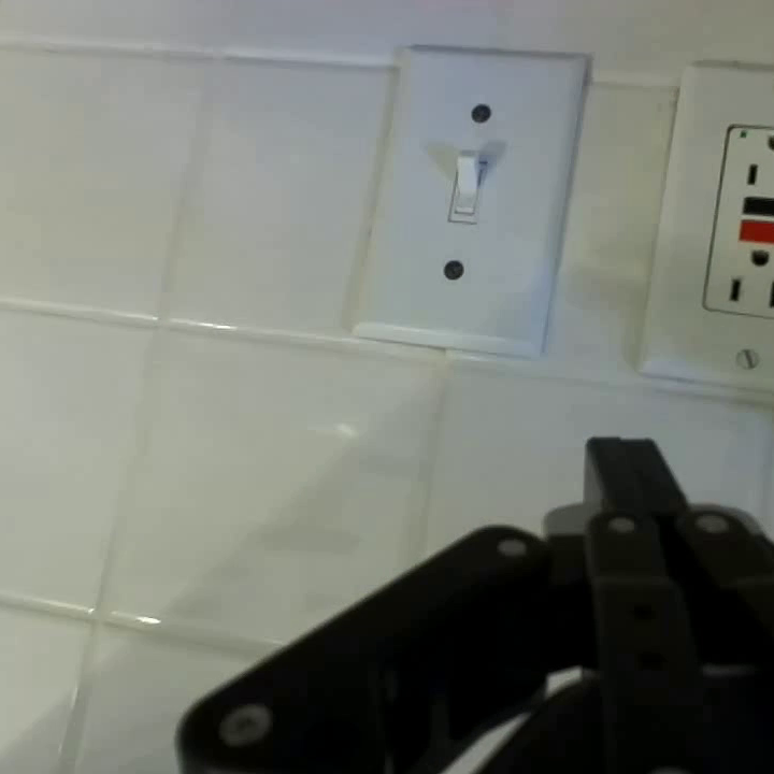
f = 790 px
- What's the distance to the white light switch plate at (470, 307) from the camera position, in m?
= 0.275
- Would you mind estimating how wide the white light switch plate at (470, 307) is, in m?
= 0.069
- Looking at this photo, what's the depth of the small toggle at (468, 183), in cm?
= 28.3
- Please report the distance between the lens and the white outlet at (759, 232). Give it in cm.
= 26.5
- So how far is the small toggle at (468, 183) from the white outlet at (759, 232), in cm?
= 10.2
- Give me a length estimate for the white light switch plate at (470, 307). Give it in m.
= 0.113
